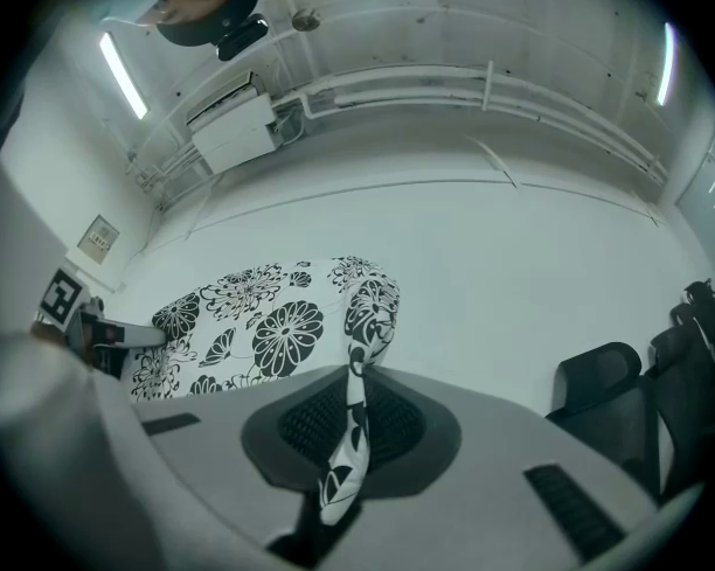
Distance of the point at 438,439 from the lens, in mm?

43 millimetres

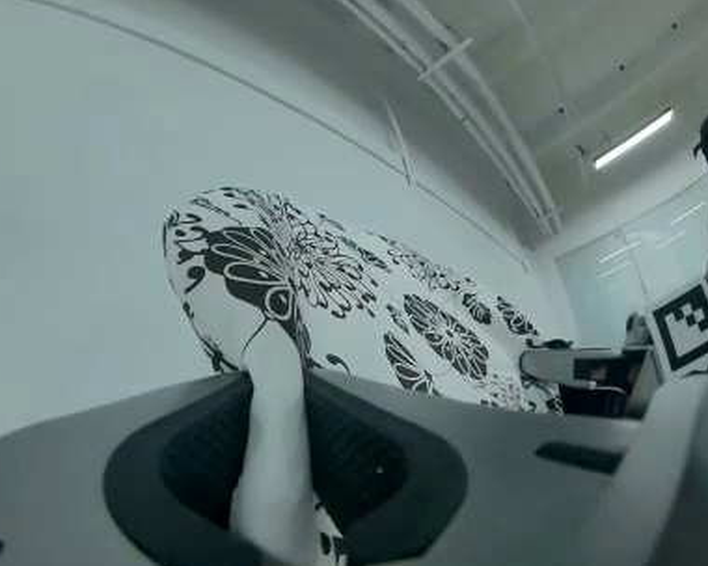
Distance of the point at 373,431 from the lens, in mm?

73 millimetres

